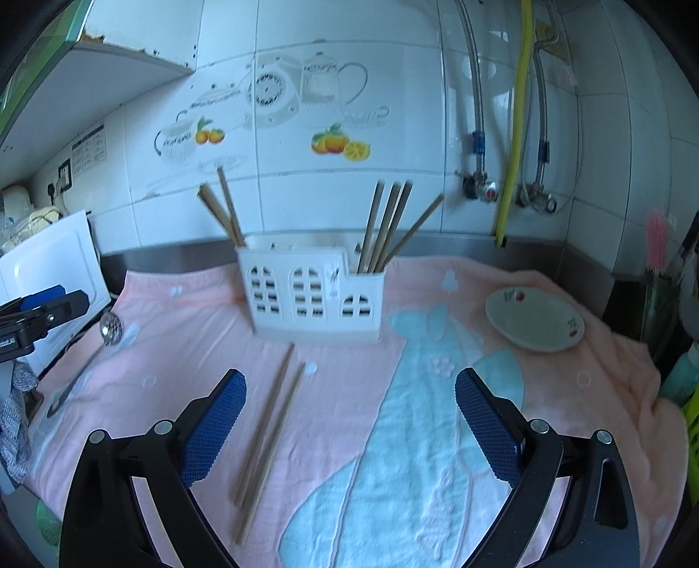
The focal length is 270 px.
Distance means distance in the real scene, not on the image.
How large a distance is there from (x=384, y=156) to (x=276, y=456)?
1.488 feet

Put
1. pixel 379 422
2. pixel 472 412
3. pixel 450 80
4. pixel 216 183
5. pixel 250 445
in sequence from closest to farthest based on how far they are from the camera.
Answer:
pixel 472 412 → pixel 250 445 → pixel 379 422 → pixel 450 80 → pixel 216 183

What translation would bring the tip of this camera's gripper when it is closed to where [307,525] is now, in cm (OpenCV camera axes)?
(-3.5, 15.3, 3.3)

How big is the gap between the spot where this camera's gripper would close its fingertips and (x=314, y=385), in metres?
0.198

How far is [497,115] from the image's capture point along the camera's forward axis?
1.145 feet

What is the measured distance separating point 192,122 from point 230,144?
10.4 centimetres

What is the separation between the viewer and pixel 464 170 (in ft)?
1.346

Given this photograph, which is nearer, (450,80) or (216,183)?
(450,80)

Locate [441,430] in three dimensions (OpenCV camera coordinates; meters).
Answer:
(0.097, 0.139, 0.244)

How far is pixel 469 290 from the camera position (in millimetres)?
465

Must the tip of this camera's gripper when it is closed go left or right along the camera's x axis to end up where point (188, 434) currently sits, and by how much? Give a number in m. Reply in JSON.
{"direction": "left", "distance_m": 0.049}

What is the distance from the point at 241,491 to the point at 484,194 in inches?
19.45

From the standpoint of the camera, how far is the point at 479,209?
44.4 cm

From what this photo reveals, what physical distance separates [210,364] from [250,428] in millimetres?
129

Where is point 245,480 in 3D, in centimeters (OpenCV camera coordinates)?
(-9.7, 17.1, 19.6)

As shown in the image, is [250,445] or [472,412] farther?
[250,445]

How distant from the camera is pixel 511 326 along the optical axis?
1.239ft

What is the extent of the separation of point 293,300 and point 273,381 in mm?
108

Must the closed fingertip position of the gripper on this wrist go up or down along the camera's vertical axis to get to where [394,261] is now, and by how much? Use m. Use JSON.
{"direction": "up", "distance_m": 0.098}

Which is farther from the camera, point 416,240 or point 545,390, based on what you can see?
point 416,240

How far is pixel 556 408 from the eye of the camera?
0.773ft

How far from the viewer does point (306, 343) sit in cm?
37.6

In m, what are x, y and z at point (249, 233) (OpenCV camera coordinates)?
(-0.189, -0.121, 0.479)

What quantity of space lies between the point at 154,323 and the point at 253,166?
0.340 m

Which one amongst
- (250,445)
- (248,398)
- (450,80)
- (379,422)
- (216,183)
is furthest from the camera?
(216,183)

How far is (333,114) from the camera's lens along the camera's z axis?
37.2 centimetres

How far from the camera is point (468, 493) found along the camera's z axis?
0.581ft
